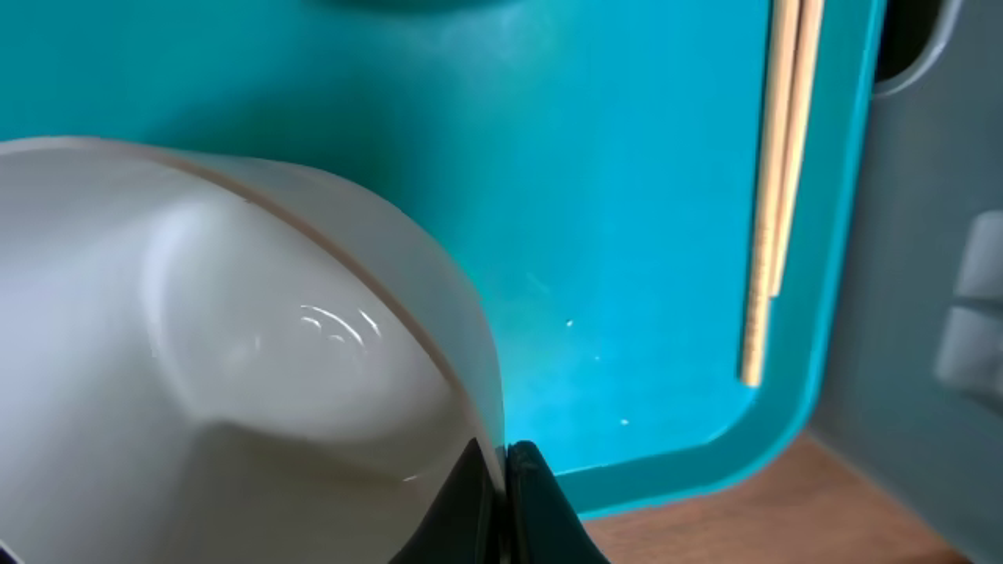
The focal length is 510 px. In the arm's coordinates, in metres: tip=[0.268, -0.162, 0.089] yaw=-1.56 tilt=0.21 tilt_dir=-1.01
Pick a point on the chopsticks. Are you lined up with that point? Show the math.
Chopsticks: pixel (779, 174)
Going straight down, the gripper lands at: (454, 288)
Gap right in the picture ≈ 0.118 m
Gap up in the picture ≈ 0.040 m
Picture right, in the arm's axes = (cos(yaw), sin(yaw)) = (cos(-1.56), sin(-1.56)) = (0.011, -1.000)
Picture up, in the arm's axes = (-sin(yaw), cos(yaw)) = (1.000, 0.011)
Move = gap right × picture right + gap up × picture up = 0.118 × (0.011, -1.000) + 0.040 × (1.000, 0.011) = (0.041, -0.118) m
Target = tip + move = (0.268, -0.162) + (0.041, -0.118) = (0.309, -0.280) m
Length of the move = √(0.041² + (-0.118)²) = 0.125 m
Lined up (within 0.02 m)? 0.125 ≥ 0.02, so no
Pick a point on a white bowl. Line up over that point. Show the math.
White bowl: pixel (237, 345)
Going straight down, the gripper lands at: (454, 288)
Gap right in the picture ≈ -0.065 m
Gap up in the picture ≈ -0.003 m
Picture right, in the arm's axes = (cos(yaw), sin(yaw)) = (cos(-1.56), sin(-1.56)) = (0.011, -1.000)
Picture up, in the arm's axes = (-sin(yaw), cos(yaw)) = (1.000, 0.011)
Move = gap right × picture right + gap up × picture up = -0.065 × (0.011, -1.000) + (-0.003) × (1.000, 0.011) = (-0.004, 0.065) m
Target = tip + move = (0.268, -0.162) + (-0.004, 0.065) = (0.264, -0.097) m
Length of the move = √((-0.004)² + 0.065²) = 0.065 m
Lined up already (within 0.02 m)? 0.065 ≥ 0.02, so no
